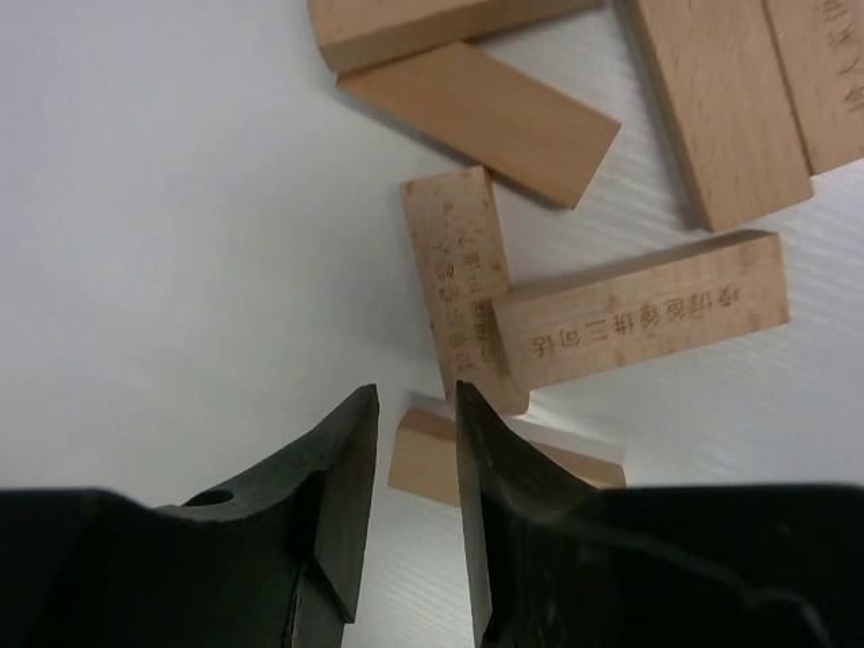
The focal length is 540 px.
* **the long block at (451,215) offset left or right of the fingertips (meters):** right 0.010
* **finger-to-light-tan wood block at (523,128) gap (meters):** 0.079
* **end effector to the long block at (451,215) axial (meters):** 0.043
